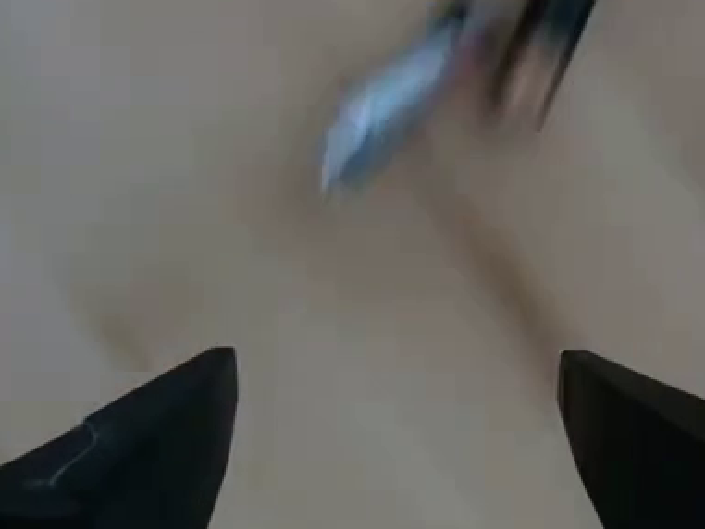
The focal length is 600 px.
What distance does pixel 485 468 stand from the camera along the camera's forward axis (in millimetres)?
164

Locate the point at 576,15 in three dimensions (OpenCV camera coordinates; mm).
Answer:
(49, -55, 133)

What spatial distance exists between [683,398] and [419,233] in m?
0.078

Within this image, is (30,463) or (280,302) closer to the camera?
(30,463)

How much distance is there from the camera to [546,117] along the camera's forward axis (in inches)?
5.70

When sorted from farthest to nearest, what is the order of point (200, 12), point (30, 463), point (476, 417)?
1. point (476, 417)
2. point (200, 12)
3. point (30, 463)

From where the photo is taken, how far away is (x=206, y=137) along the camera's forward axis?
0.143 metres

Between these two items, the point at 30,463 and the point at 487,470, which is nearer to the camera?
the point at 30,463

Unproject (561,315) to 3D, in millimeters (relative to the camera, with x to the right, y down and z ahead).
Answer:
(54, 13, 156)

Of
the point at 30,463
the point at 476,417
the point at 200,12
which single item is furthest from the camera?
the point at 476,417

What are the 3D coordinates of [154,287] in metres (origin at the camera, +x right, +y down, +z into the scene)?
(-0.050, 0.006, 0.150)

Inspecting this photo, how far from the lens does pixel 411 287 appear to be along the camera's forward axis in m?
0.152

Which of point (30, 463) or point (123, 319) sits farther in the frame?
point (123, 319)

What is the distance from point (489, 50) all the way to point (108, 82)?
89mm

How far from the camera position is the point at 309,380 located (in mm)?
157

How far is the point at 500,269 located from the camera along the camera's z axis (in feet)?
0.500

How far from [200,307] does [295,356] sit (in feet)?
0.088

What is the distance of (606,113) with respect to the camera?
145 millimetres

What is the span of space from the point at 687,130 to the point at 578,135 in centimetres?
2.7

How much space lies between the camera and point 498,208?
0.149 metres

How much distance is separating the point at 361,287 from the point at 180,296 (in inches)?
1.80

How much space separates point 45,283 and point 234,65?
0.235ft

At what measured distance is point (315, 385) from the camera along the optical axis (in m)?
0.157
